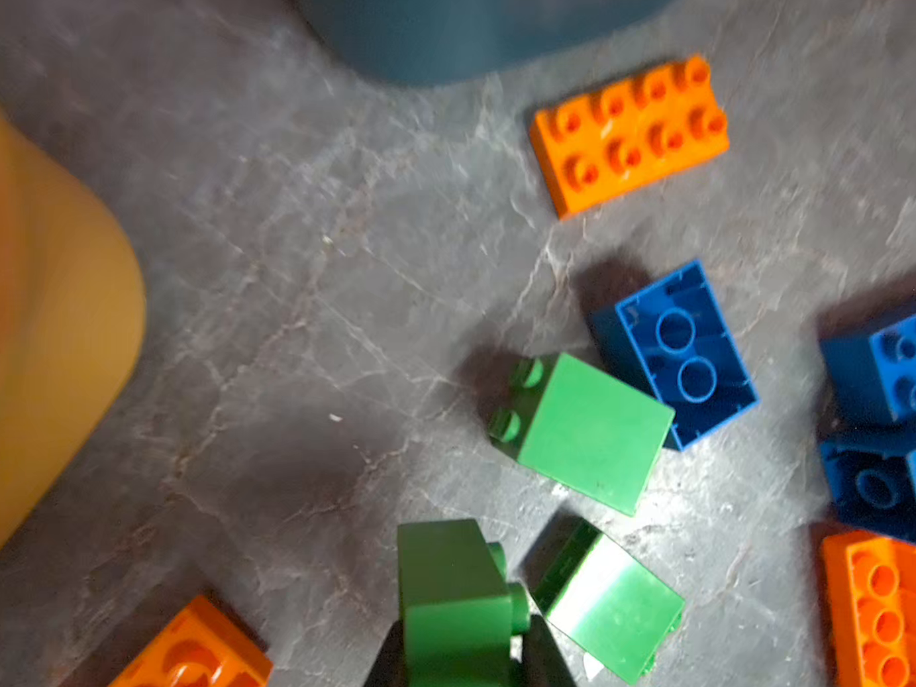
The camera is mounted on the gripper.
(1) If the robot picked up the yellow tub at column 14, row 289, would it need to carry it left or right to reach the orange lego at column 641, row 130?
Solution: right
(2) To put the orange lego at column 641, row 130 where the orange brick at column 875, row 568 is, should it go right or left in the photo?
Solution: right
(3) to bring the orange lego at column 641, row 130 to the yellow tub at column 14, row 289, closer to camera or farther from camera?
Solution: closer
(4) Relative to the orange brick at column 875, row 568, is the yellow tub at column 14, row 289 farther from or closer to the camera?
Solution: closer
